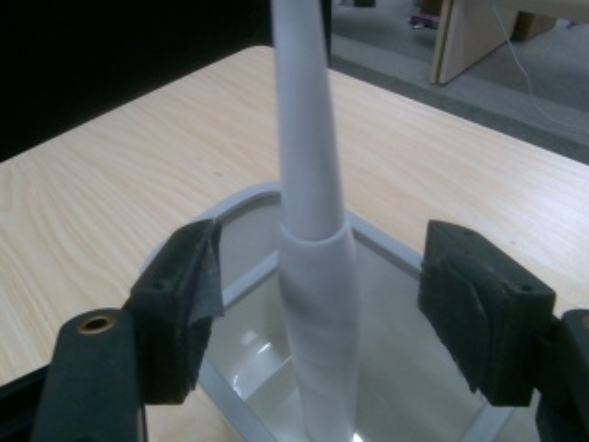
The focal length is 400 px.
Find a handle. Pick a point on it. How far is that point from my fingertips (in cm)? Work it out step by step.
Where the fingertips would meet: pixel (316, 244), depth ≈ 11.2 cm
Handle: pixel (313, 229), depth ≈ 9.2 cm
Ahead = object depth - fingertip depth = 9.2 - 11.2 = -2.0 cm
Right of the fingertips ≈ -0.2 cm
Down from the fingertips ≈ -0.5 cm
Distance = √(ahead² + right² + down²) = √((-2.0)² + (-0.2)² + (-0.5)²) = 2.1 cm
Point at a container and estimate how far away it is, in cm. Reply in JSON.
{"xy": [251, 216], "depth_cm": 16.4}
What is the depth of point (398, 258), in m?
0.136
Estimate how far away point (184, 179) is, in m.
0.343
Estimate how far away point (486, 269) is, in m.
0.076
